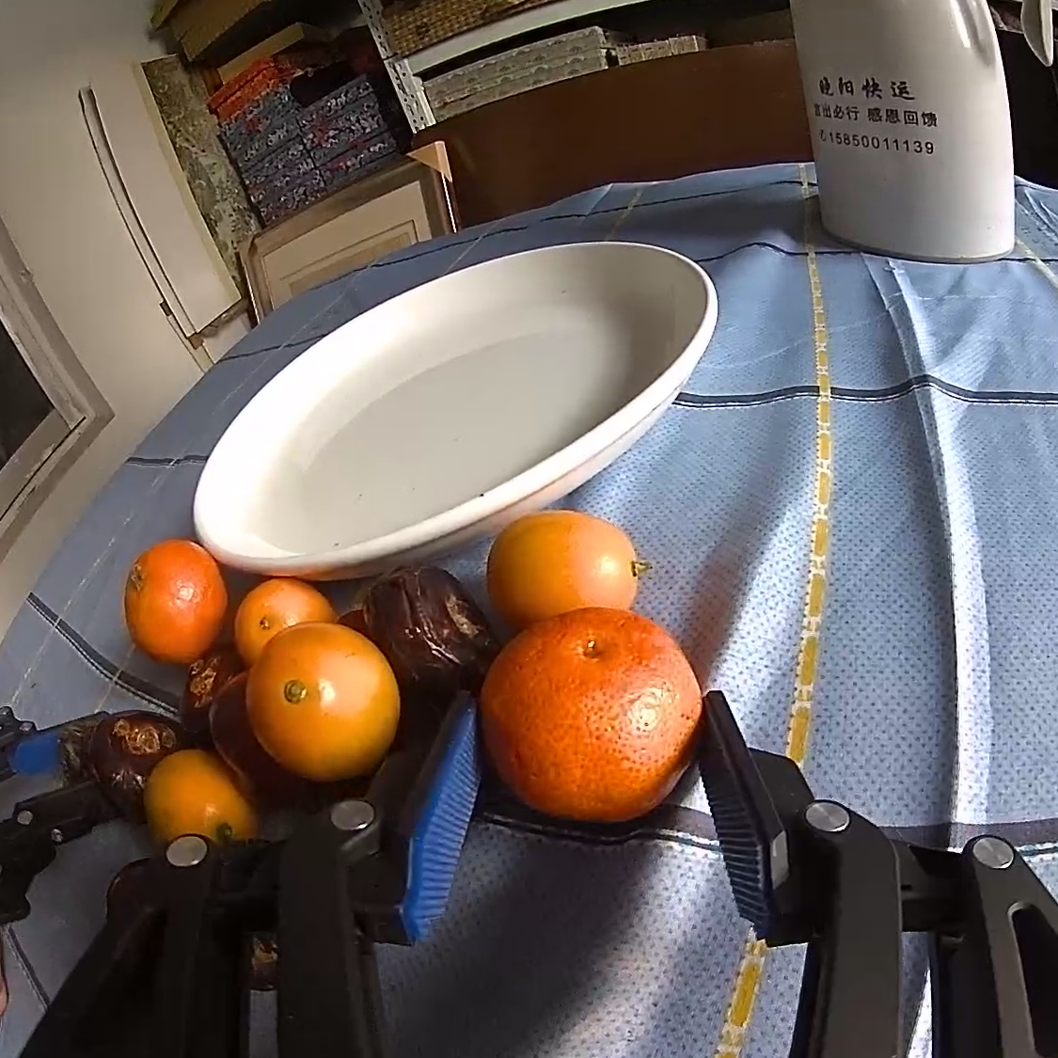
Tell me whether the big mandarin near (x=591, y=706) has to head closer to the camera or farther from the camera to reach the white plate near (x=476, y=396).
=> farther
If the white jug stays put, which way does the white plate near (x=476, y=396) go to reach it, right or left?
=> right
In the frame, is the big mandarin to the right or to the left of the white jug?
=> left
relative to the blue checked cloth near (x=993, y=541), is the big mandarin left or right in the picture?
=> left
Looking at the gripper camera image, is the big mandarin narrower than 3 cm? True or false?
=> false
To get to the white jug, what vertical direction in the photo does the blue checked cloth near (x=993, y=541) need to move in?
=> up
To get to the white plate near (x=476, y=396), does the big mandarin need to travel up or down in the frame?
=> up
